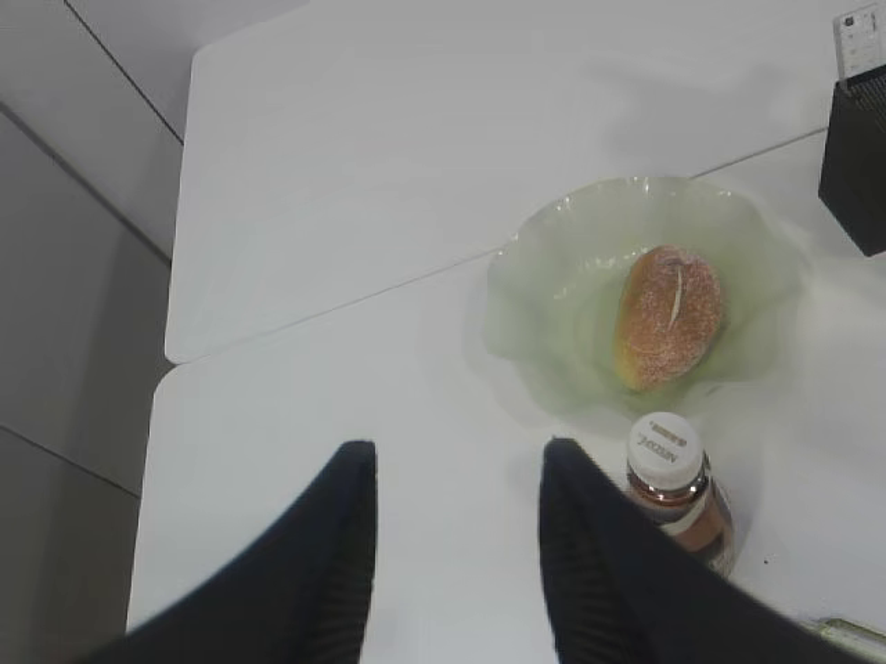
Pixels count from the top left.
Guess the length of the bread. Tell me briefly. It's about 10.0 centimetres long.
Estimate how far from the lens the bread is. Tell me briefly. 45.5 centimetres.
